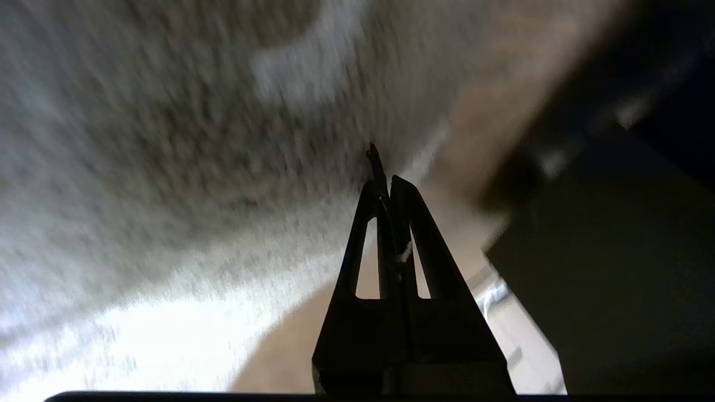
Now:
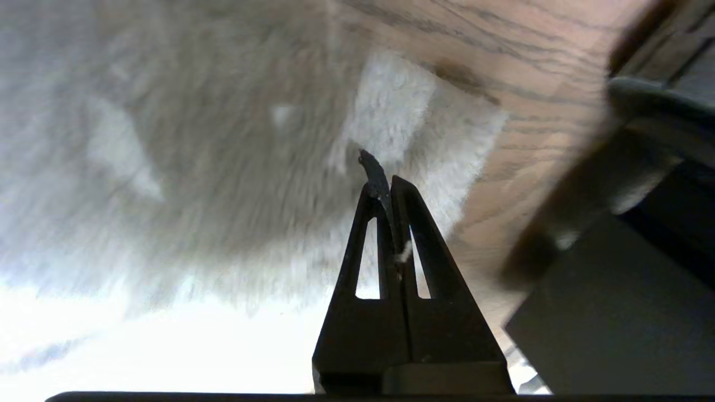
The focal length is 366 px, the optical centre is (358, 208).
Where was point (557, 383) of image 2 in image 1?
[542, 317]
